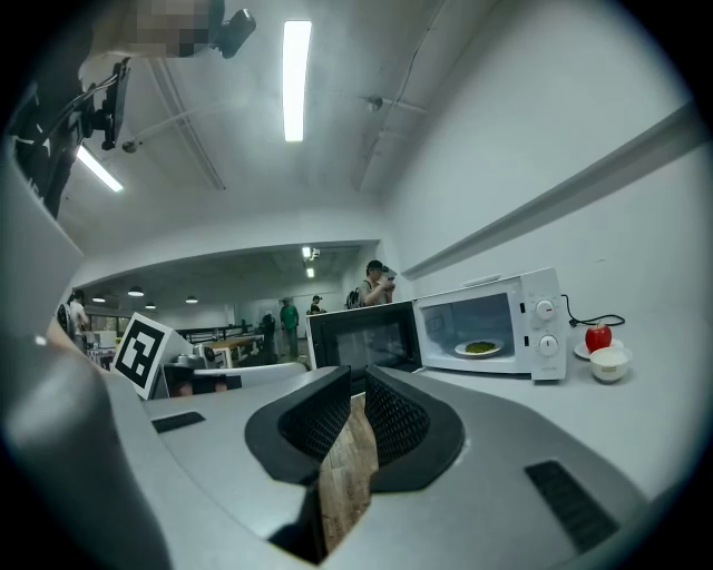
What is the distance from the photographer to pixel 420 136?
1637mm

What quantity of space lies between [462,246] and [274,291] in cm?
397.6

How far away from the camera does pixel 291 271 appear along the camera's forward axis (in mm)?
4135

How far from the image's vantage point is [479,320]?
59.2cm

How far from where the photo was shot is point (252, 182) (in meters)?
2.40

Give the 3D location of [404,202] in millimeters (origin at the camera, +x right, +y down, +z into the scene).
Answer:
(714, -1175, 2277)

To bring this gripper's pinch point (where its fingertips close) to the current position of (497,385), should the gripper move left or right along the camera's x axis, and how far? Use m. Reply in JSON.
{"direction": "right", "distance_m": 0.352}

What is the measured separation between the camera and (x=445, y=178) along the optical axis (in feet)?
4.90

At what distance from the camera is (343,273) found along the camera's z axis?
4472mm

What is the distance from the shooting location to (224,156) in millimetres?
1728

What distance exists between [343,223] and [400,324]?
248.6 cm

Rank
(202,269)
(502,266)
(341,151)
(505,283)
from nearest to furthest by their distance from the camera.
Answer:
1. (505,283)
2. (502,266)
3. (341,151)
4. (202,269)

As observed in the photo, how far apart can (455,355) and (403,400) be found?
530mm

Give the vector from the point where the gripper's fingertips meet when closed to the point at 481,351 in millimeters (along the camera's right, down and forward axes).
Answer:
(369, 146, 293)

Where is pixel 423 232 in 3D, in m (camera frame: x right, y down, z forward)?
(0.861, -0.639, 2.009)

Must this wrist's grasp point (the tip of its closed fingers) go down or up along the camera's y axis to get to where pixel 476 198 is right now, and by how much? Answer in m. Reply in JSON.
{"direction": "up", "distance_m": 0.790}

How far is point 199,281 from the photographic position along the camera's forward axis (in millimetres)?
3374

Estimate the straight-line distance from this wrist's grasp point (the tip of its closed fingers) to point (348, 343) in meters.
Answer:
0.36

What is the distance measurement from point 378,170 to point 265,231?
2065 mm

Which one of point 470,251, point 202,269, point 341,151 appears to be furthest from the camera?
point 202,269

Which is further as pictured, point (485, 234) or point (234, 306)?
point (234, 306)

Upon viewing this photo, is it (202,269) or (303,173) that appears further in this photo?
(202,269)

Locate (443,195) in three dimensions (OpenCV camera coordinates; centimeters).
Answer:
(94.1, -93.3, 157.0)

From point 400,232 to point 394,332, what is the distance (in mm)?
2275

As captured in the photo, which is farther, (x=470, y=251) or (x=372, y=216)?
(x=372, y=216)

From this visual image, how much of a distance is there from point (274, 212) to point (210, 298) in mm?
2936

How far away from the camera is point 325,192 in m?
2.74
